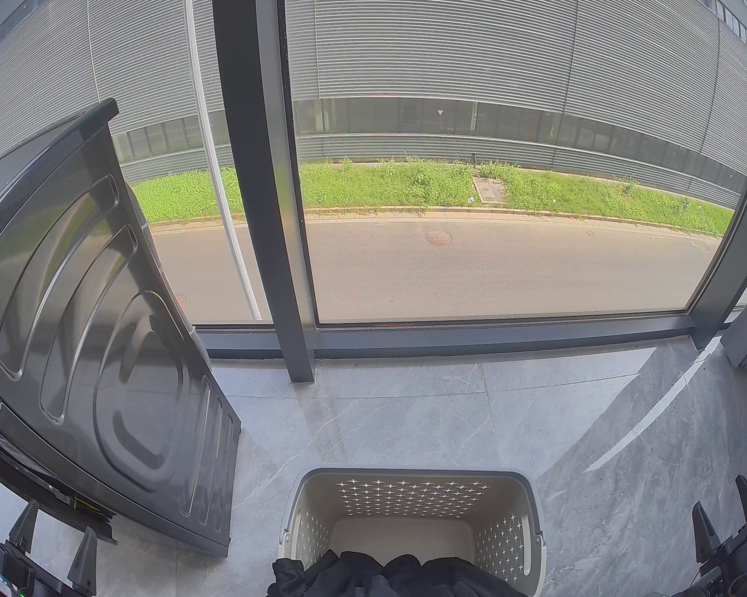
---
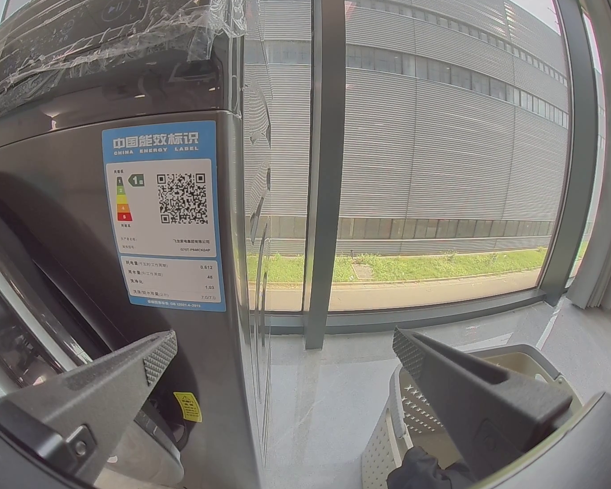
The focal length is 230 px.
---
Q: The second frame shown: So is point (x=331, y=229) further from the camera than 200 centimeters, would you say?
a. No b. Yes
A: a.
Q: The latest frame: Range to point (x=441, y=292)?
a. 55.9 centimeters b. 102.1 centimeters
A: b.
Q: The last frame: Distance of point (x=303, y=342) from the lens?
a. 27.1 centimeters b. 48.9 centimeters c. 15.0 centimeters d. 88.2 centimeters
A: d.
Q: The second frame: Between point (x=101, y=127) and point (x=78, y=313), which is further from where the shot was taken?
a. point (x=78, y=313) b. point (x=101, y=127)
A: a.
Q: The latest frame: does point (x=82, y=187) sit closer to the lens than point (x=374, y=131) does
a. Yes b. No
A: a.
